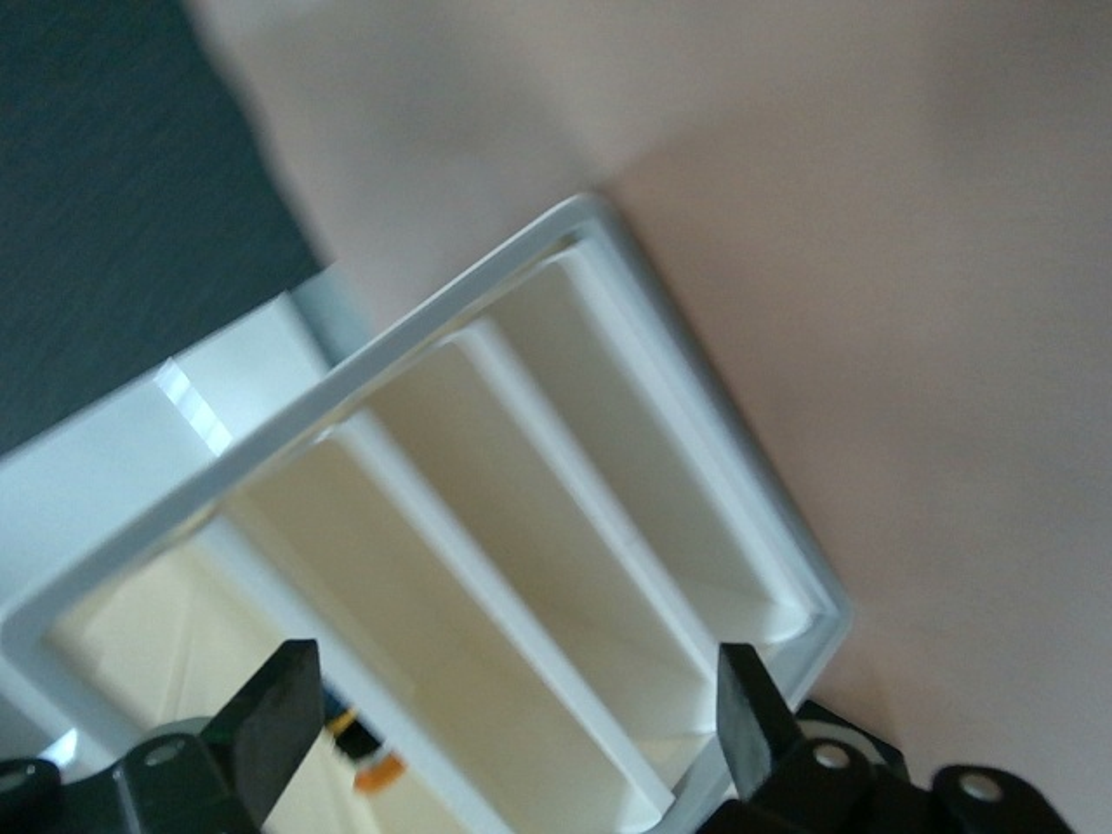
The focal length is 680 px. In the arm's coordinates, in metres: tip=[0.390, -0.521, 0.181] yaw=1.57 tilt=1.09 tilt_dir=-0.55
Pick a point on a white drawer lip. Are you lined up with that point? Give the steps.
White drawer lip: pixel (584, 218)
Spot straight below the gripper: (896, 289)
Error right in the picture ≈ -0.138 m
Error up in the picture ≈ -0.030 m (measured in the arm's xy plane; from this camera angle, the point appears above the landing spot)
Picture right, in the arm's axes = (cos(yaw), sin(yaw)) = (cos(1.57), sin(1.57)) = (0.001, 1.000)
Picture up, in the arm's axes = (-sin(yaw), cos(yaw)) = (-1.000, 0.001)
Move = error right · picture right + error up · picture up = -0.138 · (0.001, 1.000) + (-0.030) · (-1.000, 0.001) = (0.030, -0.138) m
Target = tip + move = (0.390, -0.521) + (0.030, -0.138) = (0.420, -0.659) m
Length of the move = √(0.030² + (-0.138)²) = 0.141 m
Lined up (within 0.02 m)? 0.141 ≥ 0.02, so no
